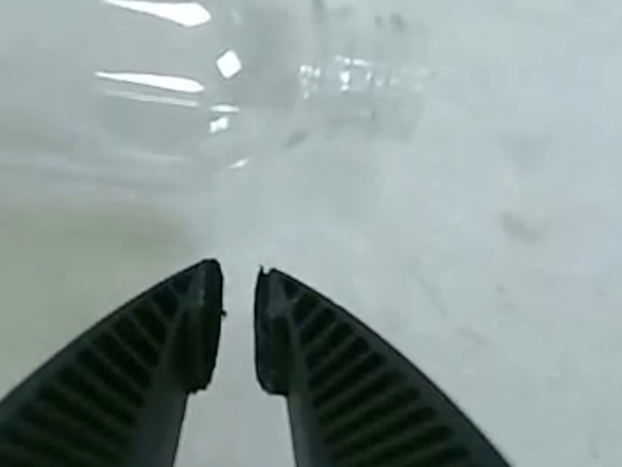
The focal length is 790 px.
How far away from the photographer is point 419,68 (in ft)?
0.476

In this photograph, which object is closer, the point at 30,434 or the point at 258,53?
the point at 30,434

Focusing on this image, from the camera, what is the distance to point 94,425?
0.321 ft

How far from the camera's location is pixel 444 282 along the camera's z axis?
0.518ft

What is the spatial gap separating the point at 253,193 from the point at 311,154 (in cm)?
1.3

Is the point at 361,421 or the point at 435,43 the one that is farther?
the point at 435,43

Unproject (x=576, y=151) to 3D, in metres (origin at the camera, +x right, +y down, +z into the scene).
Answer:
(0.050, -0.016, 0.152)

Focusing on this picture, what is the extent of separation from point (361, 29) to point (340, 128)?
0.018m

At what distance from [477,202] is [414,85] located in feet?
0.085

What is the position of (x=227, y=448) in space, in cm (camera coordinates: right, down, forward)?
(-1.8, 4.5, 16.7)

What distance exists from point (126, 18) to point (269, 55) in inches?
1.03

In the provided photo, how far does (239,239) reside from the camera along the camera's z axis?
0.500ft

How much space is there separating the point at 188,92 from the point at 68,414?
6.6 centimetres

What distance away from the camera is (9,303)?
153 mm

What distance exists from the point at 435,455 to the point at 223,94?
7.7 cm

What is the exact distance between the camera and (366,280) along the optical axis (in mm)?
157

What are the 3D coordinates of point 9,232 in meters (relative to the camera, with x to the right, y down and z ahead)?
(-0.057, 0.000, 0.149)

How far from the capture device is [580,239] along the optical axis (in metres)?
0.157

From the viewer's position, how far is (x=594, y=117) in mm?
150

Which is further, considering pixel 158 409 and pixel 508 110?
pixel 508 110

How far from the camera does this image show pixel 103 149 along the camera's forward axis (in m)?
0.145
